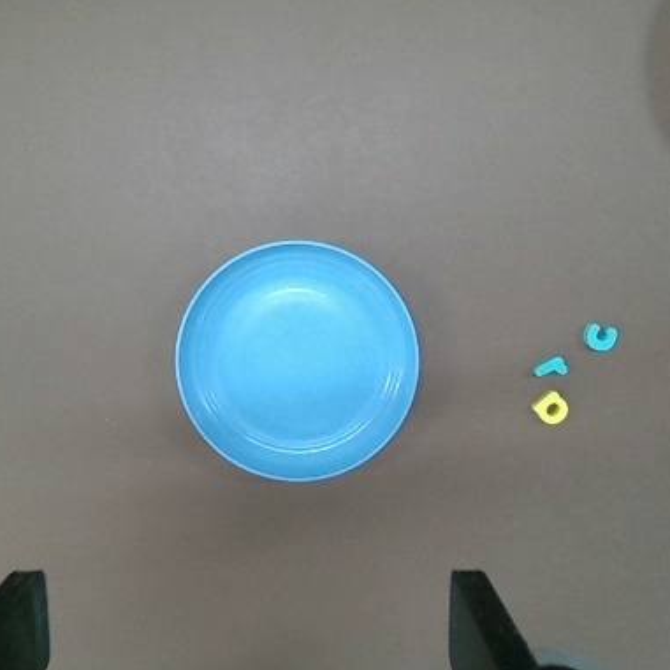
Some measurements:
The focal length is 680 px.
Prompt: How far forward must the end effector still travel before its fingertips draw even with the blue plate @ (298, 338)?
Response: Around 407 millimetres

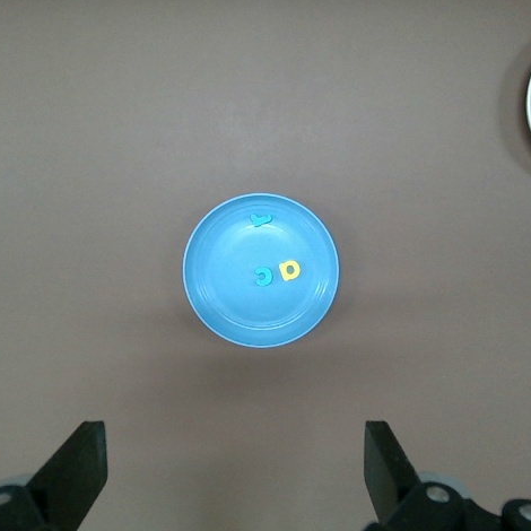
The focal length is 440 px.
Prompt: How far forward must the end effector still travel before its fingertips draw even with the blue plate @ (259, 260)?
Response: Around 410 millimetres

